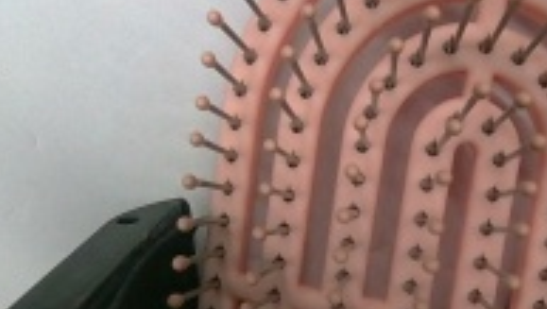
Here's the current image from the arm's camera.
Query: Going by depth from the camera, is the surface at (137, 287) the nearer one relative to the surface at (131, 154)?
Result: yes
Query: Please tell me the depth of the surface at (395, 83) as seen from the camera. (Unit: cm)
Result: 7.3 centimeters
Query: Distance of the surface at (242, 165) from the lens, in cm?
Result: 8.2 centimeters
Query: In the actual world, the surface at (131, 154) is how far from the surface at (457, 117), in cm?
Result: 5.6 centimeters
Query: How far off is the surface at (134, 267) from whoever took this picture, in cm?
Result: 7.4 centimeters
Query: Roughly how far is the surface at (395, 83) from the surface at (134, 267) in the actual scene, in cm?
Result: 3.7 centimeters
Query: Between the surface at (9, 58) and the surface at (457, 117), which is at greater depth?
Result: the surface at (9, 58)
